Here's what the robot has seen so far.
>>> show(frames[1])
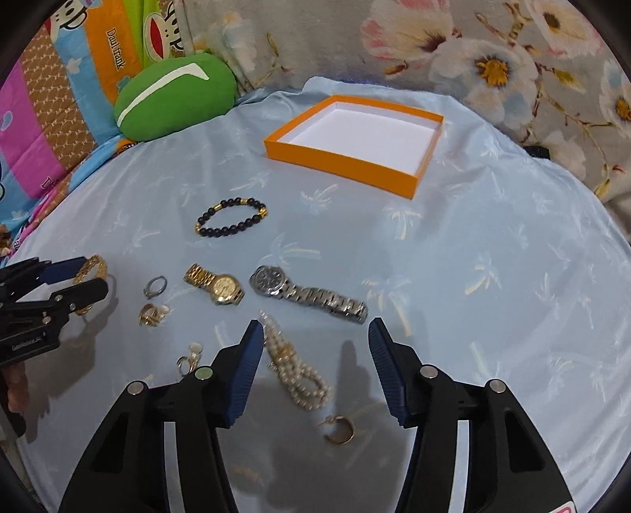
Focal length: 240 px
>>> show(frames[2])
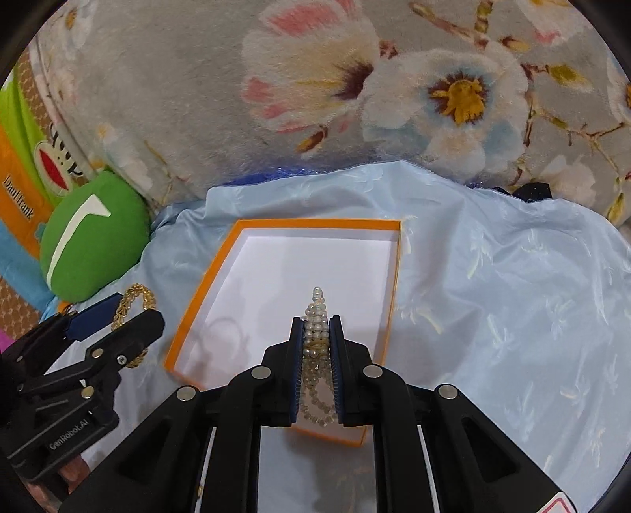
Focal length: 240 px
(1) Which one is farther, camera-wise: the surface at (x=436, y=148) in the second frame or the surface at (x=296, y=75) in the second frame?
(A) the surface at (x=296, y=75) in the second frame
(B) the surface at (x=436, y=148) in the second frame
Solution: (B) the surface at (x=436, y=148) in the second frame
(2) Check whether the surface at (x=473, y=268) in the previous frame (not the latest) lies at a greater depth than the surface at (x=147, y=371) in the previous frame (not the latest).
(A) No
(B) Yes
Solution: (B) Yes
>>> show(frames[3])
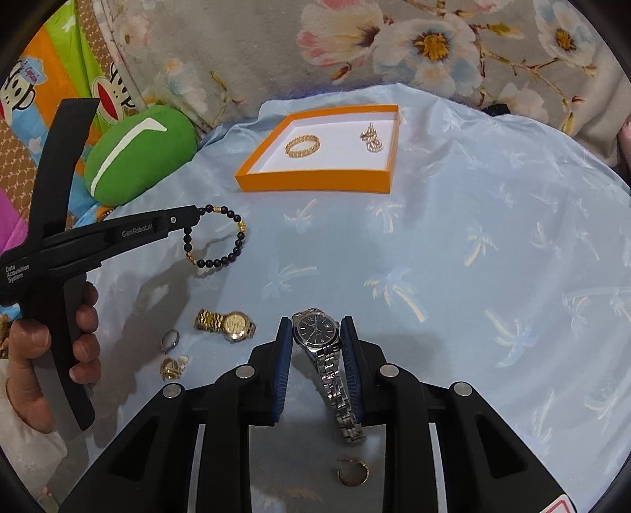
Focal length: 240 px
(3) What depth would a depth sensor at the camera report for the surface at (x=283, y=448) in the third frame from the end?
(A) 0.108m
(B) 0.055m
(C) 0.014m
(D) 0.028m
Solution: (A) 0.108m
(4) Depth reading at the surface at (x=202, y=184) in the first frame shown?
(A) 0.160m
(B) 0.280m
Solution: (B) 0.280m
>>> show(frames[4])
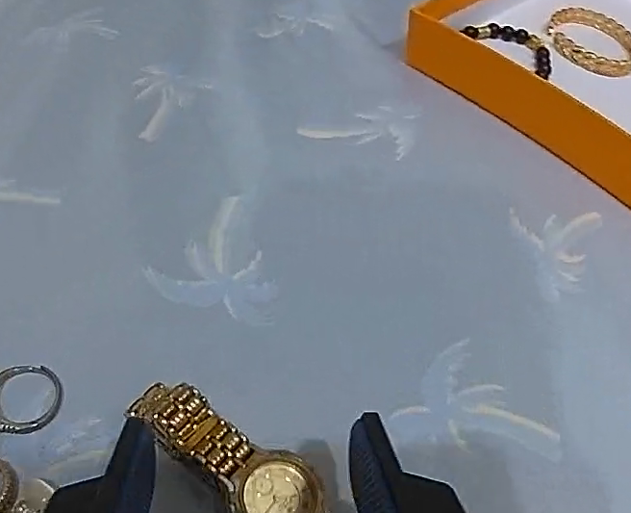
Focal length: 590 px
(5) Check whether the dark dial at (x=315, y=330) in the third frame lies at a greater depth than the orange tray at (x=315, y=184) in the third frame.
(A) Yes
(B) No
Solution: (B) No
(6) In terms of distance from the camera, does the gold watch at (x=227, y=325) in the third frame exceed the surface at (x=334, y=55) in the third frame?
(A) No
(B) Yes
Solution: (A) No
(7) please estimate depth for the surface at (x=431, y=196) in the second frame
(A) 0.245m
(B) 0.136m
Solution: (A) 0.245m
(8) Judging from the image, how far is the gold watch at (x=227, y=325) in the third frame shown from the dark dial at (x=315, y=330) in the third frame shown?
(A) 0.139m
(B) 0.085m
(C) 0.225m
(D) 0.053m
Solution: (B) 0.085m
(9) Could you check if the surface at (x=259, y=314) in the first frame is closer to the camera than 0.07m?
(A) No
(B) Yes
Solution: (A) No
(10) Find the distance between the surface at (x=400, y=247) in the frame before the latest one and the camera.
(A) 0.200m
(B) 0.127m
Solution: (A) 0.200m
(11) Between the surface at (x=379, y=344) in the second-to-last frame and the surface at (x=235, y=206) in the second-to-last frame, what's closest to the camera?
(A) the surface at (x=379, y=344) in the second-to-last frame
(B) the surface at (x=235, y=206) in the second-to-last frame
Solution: (A) the surface at (x=379, y=344) in the second-to-last frame
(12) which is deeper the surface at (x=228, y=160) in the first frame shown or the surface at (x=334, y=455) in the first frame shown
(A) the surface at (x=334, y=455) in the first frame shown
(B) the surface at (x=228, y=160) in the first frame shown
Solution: (B) the surface at (x=228, y=160) in the first frame shown
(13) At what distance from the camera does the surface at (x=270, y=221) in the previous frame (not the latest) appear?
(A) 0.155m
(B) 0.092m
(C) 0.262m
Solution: (C) 0.262m
